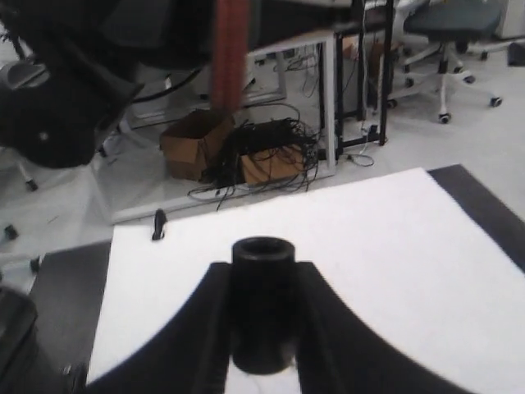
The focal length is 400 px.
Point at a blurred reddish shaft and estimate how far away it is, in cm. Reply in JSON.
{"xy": [231, 48], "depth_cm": 9.9}
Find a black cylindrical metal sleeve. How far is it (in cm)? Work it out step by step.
Location: (262, 311)
Opposite edges: (264, 236), (264, 374)
Size in pixels = 374 - 236 = 138 px
Real size ~ 3.6 cm
Distance from the camera = focal length * real size / size in pixels = 400 * 3.6 / 138 = 10.4 cm
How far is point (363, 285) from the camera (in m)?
0.576
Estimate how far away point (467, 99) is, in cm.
244.4
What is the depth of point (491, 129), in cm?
214.5
